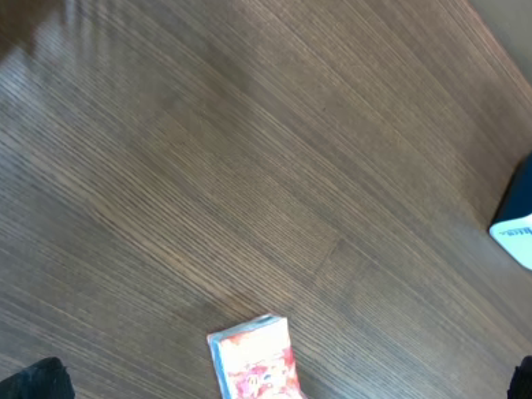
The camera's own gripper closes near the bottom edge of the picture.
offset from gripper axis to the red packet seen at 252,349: Left 27 mm and down 130 mm.
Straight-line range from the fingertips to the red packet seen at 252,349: 205 mm.
